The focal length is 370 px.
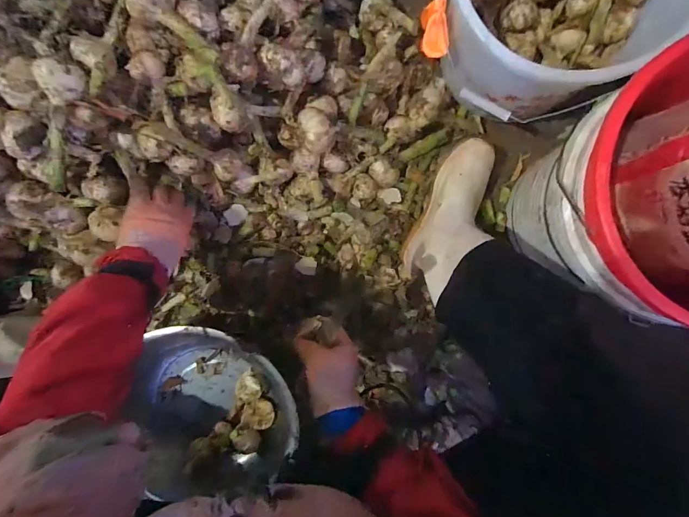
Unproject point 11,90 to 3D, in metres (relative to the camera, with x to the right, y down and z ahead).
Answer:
(-0.401, -0.201, 0.442)

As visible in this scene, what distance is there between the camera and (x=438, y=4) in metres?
0.441

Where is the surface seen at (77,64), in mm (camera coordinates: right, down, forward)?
(-316, -228, 435)

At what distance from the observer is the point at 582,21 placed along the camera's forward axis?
467mm

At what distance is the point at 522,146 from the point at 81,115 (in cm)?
64.0

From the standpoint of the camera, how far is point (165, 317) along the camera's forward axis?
62.7 centimetres

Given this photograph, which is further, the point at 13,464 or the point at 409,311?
the point at 409,311

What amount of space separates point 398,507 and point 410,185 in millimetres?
451

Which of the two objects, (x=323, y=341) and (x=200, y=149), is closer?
(x=323, y=341)

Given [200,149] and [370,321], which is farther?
[370,321]

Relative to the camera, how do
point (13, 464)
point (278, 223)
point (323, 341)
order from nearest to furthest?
point (13, 464)
point (323, 341)
point (278, 223)

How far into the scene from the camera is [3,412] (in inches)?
9.88

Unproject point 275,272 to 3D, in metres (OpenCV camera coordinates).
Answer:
(-0.114, 0.023, 0.607)

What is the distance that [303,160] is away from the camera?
547 millimetres

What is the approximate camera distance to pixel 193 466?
61.4 centimetres

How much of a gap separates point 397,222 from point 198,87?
0.352m

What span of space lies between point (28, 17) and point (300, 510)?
63.9 cm

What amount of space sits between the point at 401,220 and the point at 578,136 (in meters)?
0.285

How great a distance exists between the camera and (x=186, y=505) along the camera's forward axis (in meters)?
0.258

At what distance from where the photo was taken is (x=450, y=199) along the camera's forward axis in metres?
0.551

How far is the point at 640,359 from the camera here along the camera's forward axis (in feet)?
2.189

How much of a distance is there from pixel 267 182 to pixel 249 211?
62 millimetres

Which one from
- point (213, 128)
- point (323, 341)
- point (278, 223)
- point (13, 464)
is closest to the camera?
point (13, 464)
